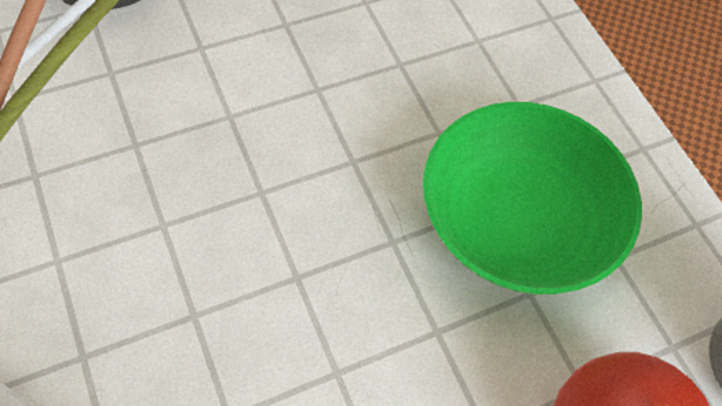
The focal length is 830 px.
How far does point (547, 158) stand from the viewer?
1.570 feet

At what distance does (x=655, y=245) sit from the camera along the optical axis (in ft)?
1.524

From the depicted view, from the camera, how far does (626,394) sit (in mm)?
354

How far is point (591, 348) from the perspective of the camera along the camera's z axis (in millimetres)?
433

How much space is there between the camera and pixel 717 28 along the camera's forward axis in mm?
1477

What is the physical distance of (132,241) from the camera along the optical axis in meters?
0.451

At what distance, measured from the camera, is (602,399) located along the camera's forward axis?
356 millimetres

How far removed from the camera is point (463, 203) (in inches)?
18.34
